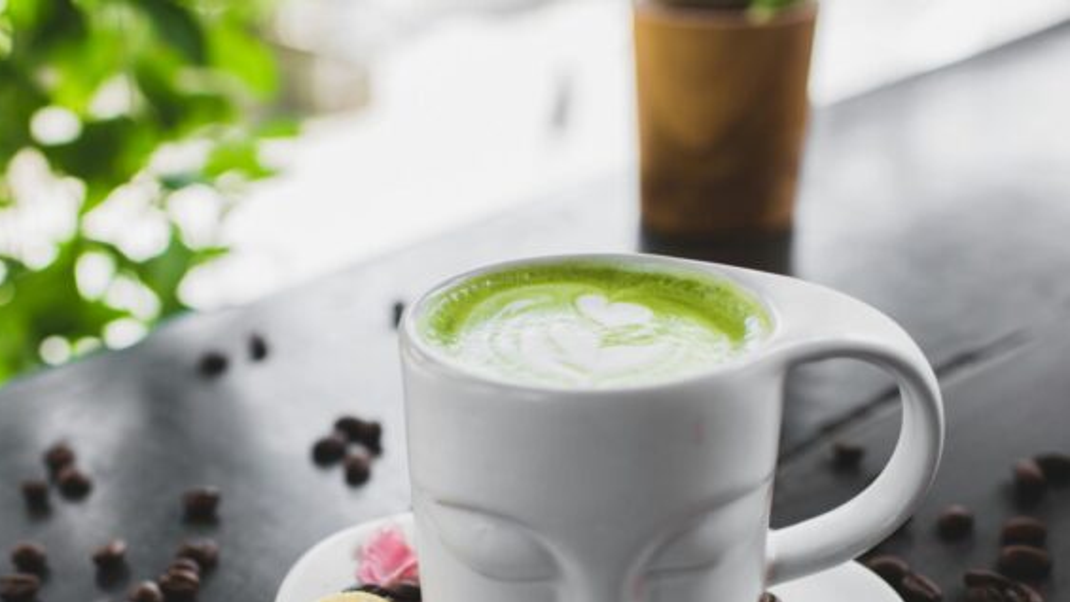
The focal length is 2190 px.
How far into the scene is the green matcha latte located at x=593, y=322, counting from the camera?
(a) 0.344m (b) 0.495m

(b) 0.495m

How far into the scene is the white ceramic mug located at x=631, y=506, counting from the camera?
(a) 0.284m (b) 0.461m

(b) 0.461m

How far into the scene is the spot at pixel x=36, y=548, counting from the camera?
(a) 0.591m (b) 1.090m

(a) 0.591m

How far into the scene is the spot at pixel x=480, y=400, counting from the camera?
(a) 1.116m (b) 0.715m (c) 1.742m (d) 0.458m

(d) 0.458m

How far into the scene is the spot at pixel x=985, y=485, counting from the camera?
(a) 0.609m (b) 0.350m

(a) 0.609m

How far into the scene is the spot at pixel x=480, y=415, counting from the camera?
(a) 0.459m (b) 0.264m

(a) 0.459m

